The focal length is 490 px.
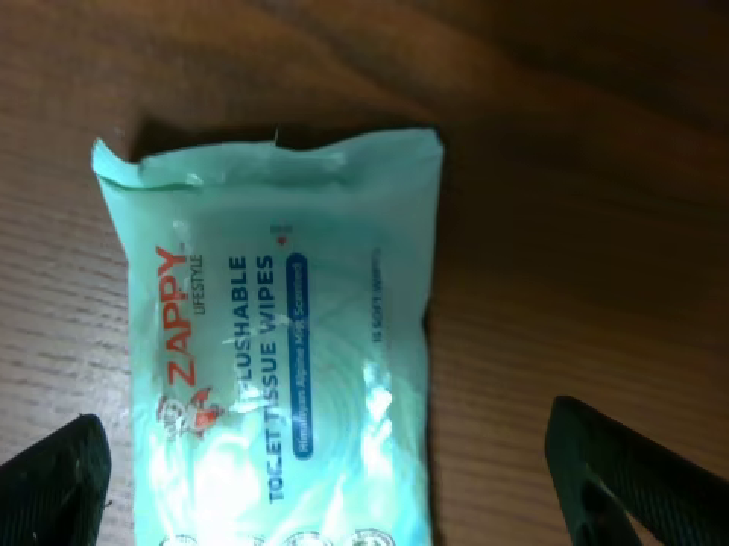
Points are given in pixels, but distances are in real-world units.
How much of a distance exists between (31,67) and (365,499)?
5.15 inches

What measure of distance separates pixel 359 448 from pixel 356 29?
10.0 cm

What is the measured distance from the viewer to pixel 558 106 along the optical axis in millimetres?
131

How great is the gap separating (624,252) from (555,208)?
0.076 ft

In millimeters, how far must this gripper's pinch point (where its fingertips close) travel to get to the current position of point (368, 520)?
32

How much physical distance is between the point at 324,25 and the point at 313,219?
0.171ft

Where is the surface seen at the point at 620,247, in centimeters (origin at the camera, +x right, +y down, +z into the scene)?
(6.8, -0.7, 13.9)

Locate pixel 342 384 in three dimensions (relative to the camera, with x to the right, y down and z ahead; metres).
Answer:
(-0.005, 0.024, 0.107)

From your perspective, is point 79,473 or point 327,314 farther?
point 327,314

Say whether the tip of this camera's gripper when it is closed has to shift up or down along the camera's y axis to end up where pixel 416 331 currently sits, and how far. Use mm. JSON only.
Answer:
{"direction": "up", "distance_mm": 21}

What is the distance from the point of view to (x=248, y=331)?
10.1 cm

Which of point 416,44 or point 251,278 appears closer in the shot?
point 251,278

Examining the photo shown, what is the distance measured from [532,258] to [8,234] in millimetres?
137

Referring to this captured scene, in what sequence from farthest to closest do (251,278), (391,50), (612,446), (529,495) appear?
(529,495) > (391,50) > (251,278) > (612,446)

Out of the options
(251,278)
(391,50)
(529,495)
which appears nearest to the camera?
(251,278)

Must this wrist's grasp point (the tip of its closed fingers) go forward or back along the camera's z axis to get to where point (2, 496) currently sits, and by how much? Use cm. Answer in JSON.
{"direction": "back", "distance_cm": 3.3}

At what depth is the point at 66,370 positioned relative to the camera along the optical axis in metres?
0.125

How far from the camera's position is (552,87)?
0.425 feet

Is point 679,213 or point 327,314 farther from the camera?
point 679,213

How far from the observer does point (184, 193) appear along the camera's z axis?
10.3 centimetres

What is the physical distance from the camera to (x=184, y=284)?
0.100 m

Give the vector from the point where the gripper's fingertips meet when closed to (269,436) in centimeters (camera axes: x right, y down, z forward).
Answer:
(-1.0, 0.0, 0.9)

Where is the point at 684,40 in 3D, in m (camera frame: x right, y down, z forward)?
(0.080, -0.059, 0.132)

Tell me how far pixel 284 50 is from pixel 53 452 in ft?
0.327

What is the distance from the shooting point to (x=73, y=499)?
0.078 m

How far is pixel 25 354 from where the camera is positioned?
0.402 feet

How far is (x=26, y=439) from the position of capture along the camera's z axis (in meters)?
0.126
